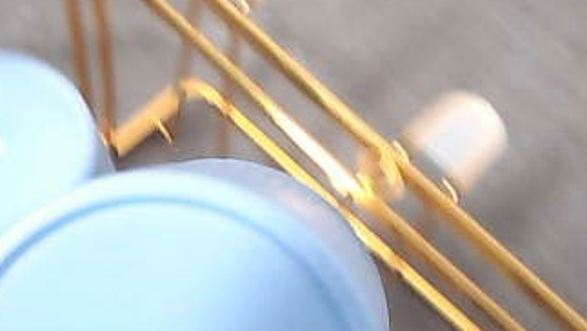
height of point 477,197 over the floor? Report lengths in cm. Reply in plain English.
Measured up from the floor, point 477,197 is at 0.0cm.
